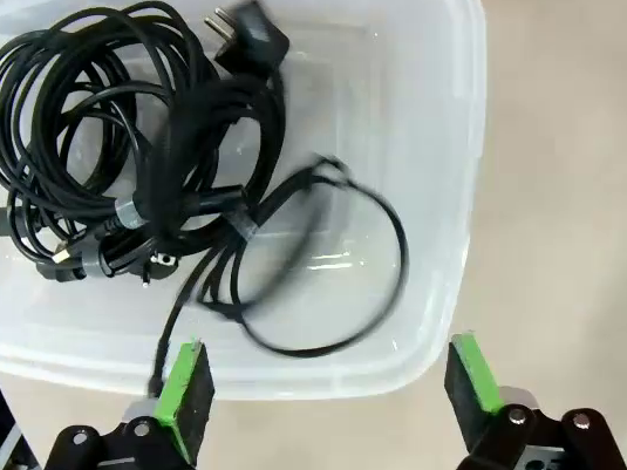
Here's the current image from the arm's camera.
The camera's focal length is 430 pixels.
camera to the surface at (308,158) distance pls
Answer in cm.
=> 27.4 centimeters.
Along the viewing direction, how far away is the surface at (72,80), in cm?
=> 20.8 centimeters.
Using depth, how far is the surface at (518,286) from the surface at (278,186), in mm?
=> 207 millimeters.
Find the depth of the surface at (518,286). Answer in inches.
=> 12.4 inches.
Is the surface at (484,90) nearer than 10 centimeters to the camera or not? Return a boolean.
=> False
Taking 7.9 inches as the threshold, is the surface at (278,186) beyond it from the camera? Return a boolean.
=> True
